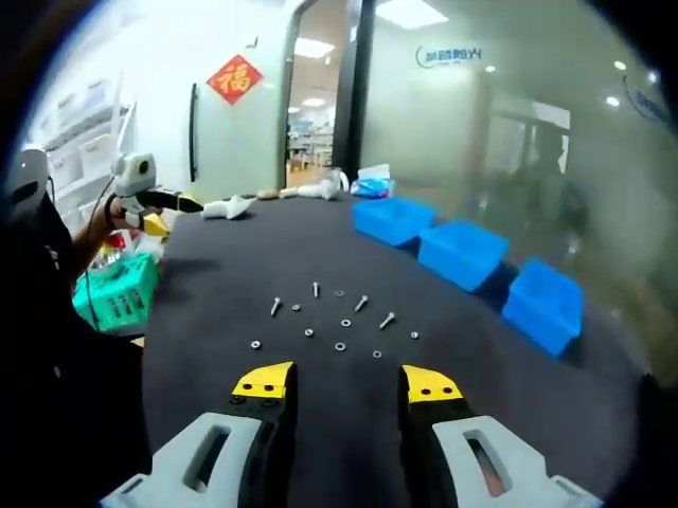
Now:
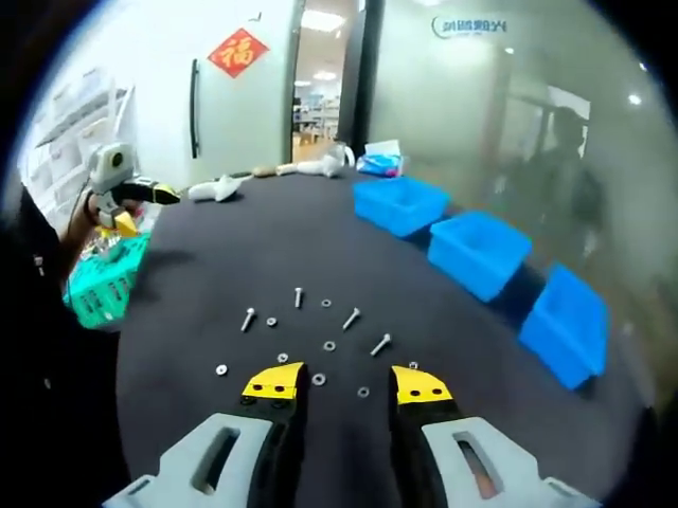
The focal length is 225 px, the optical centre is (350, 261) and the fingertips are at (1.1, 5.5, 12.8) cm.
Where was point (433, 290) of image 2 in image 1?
[425, 284]
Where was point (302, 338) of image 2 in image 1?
[322, 319]
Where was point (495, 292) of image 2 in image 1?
[478, 283]
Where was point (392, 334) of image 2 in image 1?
[396, 313]
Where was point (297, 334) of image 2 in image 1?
[317, 317]
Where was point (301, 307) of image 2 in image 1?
[319, 297]
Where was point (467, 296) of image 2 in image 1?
[455, 289]
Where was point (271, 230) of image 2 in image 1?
[283, 242]
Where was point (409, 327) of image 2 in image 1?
[408, 310]
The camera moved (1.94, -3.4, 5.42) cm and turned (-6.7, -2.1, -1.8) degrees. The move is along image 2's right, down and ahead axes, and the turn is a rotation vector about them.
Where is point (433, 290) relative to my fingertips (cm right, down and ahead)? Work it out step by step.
Same point in image 1: (425, 284)
Lens distortion: small
Corrected for the turn = (425, 284) rotated by (6.7, 2.1, 1.8) degrees = (433, 260)
Parallax in y = 260 - 290 = -30 px
Pixels from centre = 260 - 261 = -1 px
Depth = (focal length * move down - pixels from centre * move ahead) / parallax = (225 * (-3.4) - (-1) * 5.42) / (-30) = (-765 - (-5.42)) / (-30) = -759.58 / (-30) = 25.3 cm
Right of the camera ≈ 9.9 cm
Down from the camera ≈ 3.5 cm
From the fingertips = (right, down, depth) - fingertips = (9.9, 3.5, 25.3) - (1.1, 5.5, 12.8) = (8.8, -2.0, 12.5) cm
Would the fingertips close on that exact spot? no
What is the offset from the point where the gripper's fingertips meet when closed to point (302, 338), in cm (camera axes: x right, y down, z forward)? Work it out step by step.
Same point in image 1: (322, 319)
Lens distortion: small
Corrected for the turn = (322, 319) rotated by (6.7, 2.1, 1.8) degrees = (330, 291)
Parallax in y = 291 - 338 = -47 px
Pixels from centre = 291 - 261 = 30 px
Depth = (focal length * move down - pixels from centre * move ahead) / parallax = (225 * (-3.4) - 30 * 5.42) / (-47) = (-765 - 162.6) / (-47) = -927.6 / (-47) = 19.7 cm
Right of the camera ≈ -4.4 cm
Down from the camera ≈ 7.2 cm
From the fingertips = (right, down, depth) - fingertips = (-4.4, 7.2, 19.7) - (1.1, 5.5, 12.8) = (-5.5, 1.7, 6.9) cm
Would the fingertips close on that exact spot? no
